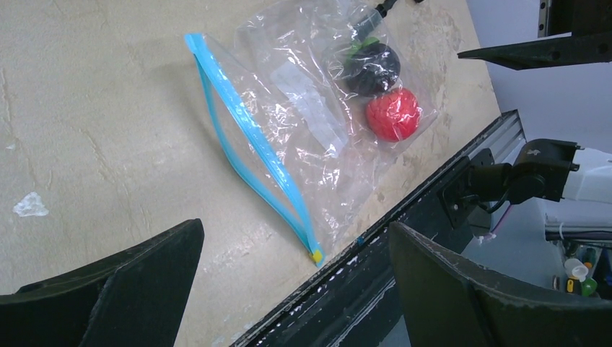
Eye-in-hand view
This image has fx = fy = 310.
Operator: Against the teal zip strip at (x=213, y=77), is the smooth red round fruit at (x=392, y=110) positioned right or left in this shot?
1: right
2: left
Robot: 1
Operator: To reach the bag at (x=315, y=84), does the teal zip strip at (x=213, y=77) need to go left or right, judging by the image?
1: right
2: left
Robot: 1
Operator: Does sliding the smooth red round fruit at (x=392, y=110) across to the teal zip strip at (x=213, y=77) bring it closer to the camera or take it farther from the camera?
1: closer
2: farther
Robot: 1
